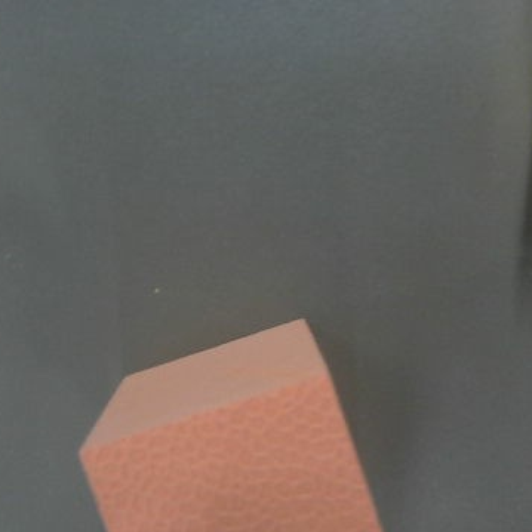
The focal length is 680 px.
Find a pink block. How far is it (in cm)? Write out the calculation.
Position in the image: (220, 463)
Opposite edges: (107, 529), (353, 447)
Span in the image = √((353 - 107)² + (529 - 447)²) = 259 px
True span ≈ 5.3 cm
Depth = focal length × true span / span in the image = 680 × 5.3 / 259 = 13.9 cm
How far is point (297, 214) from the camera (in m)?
0.207
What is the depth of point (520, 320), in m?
0.208
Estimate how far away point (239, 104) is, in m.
0.206
